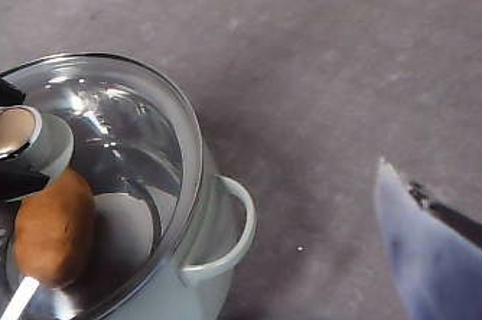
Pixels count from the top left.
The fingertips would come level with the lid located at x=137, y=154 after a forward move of 36 centimetres.
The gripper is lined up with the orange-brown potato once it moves 7 centimetres to the left and 20 centimetres down.
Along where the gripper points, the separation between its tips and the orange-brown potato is 28 centimetres.
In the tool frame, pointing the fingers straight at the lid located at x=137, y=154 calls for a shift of 2 centimetres to the left and 19 centimetres down.
